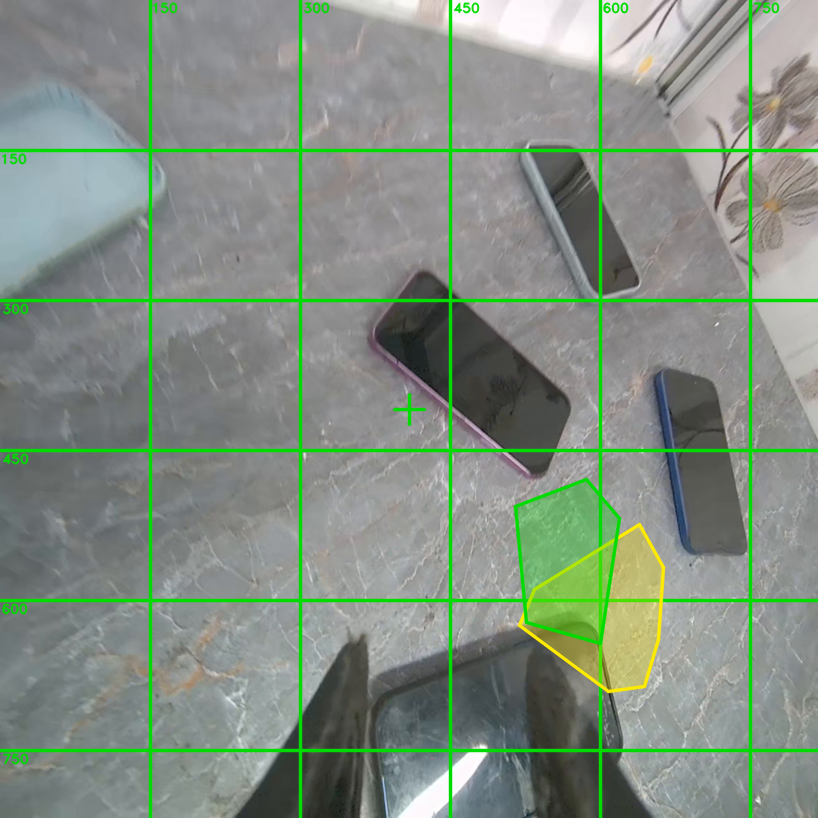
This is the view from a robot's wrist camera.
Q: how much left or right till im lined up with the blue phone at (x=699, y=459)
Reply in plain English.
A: 21.5 cm right to line up with the blue phone at (x=699, y=459).
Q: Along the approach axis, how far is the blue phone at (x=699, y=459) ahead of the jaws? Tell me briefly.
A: Looks like 26.0 cm.
